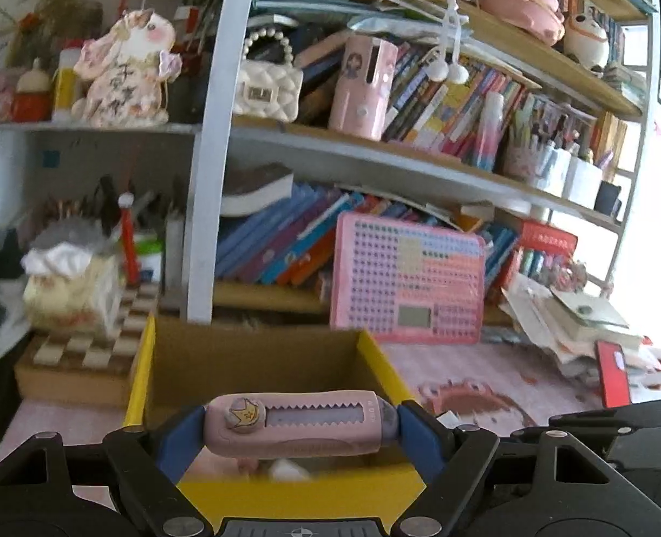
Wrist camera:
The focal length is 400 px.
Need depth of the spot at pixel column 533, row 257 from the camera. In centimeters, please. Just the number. 94.3
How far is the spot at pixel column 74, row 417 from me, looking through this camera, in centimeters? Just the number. 35.8
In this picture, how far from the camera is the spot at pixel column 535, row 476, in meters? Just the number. 0.068
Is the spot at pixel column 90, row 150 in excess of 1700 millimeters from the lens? no
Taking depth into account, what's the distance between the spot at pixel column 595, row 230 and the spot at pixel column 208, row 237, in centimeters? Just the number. 95.0
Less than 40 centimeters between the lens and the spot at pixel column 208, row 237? no
